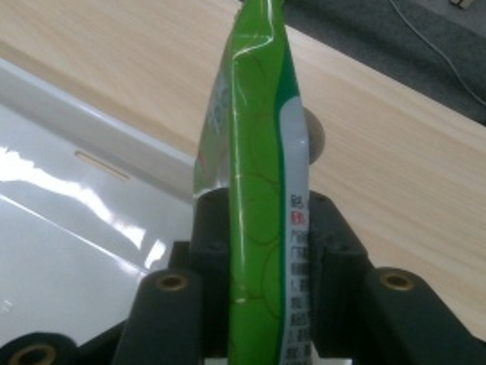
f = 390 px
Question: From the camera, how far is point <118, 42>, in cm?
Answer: 26.1

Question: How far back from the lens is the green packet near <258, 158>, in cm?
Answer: 8.0

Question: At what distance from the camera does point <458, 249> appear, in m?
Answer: 0.254

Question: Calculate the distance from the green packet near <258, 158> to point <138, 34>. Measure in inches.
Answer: 8.8

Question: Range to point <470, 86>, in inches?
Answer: 46.5

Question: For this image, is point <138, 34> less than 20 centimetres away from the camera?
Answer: no

